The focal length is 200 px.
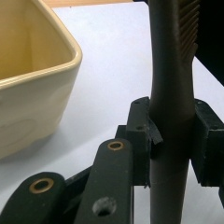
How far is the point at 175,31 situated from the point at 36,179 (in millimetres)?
68

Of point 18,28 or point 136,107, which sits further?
point 18,28

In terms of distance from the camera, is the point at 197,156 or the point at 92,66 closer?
the point at 197,156

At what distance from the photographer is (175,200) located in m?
0.10

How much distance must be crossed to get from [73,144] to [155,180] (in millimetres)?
143

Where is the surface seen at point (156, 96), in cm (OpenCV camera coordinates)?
(1.9, -0.7, 8.4)

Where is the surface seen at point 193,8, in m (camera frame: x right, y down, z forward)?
(0.031, -0.039, 0.072)

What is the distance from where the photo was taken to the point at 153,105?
8.7 cm

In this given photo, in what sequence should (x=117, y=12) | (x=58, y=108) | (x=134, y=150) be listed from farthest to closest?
(x=117, y=12) > (x=58, y=108) > (x=134, y=150)

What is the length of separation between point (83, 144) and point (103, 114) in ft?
0.16

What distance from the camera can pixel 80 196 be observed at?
7.0 cm

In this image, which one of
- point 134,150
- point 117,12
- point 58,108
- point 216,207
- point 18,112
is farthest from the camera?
point 117,12

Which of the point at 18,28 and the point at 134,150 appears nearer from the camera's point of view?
the point at 134,150

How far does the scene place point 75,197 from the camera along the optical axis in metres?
0.07

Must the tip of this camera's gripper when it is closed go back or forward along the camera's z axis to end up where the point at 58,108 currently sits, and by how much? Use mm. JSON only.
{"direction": "forward", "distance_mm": 64}

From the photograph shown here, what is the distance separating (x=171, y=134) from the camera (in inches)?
3.35

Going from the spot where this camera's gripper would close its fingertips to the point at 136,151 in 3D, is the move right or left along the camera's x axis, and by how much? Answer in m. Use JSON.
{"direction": "left", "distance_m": 0.020}

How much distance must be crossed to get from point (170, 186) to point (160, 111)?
0.04 m

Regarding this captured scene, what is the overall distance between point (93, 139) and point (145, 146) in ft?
0.54

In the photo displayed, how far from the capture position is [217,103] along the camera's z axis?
0.35 m

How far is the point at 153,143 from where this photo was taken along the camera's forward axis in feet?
0.28

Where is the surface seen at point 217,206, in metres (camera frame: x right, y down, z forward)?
(0.136, 0.123, 0.241)

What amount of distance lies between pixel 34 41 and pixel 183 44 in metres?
0.15

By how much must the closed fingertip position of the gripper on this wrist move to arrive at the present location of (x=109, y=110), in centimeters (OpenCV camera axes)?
(-3.1, -0.8, 15.7)

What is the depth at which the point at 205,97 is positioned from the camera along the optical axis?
0.35 m

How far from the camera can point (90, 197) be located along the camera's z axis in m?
0.05

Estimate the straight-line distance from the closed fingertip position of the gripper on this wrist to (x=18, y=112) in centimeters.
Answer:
9.3
